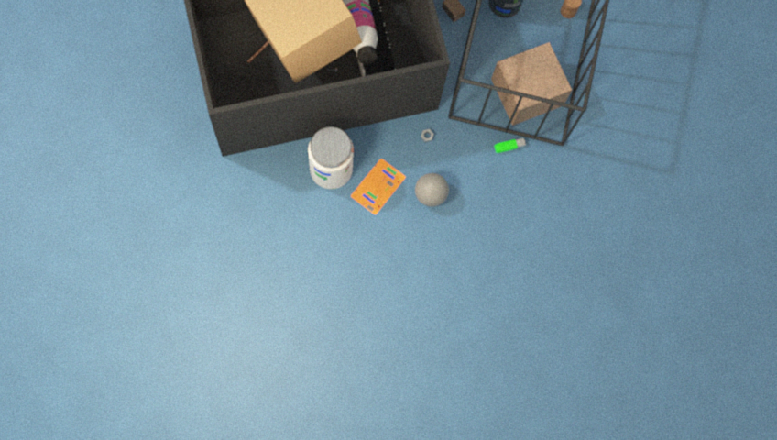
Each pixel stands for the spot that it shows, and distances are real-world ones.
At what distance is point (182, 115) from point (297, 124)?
0.221 meters

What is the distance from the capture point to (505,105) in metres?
2.031

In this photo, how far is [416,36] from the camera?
2040 millimetres

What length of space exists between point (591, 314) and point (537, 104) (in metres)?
0.363

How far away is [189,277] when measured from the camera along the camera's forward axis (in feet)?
6.392

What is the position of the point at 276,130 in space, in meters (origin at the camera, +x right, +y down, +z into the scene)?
(-0.185, -0.147, 1.935)

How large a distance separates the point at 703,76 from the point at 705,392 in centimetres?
55.5

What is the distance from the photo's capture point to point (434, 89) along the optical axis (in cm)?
192.6

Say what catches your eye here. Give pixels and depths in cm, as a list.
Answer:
- block [454,9]: 205.5 cm
- cylinder [570,8]: 204.9 cm

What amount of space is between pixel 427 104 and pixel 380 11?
18.0 cm

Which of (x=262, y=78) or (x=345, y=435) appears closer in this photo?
(x=345, y=435)

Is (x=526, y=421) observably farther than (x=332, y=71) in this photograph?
No

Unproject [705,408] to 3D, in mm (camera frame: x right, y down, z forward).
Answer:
(521, 310, 1933)

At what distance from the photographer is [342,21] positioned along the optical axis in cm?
179.3

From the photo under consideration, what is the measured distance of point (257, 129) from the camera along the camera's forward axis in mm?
1907

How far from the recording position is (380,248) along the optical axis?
1.974 meters

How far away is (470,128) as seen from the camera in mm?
2031

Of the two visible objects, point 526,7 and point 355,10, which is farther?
point 526,7
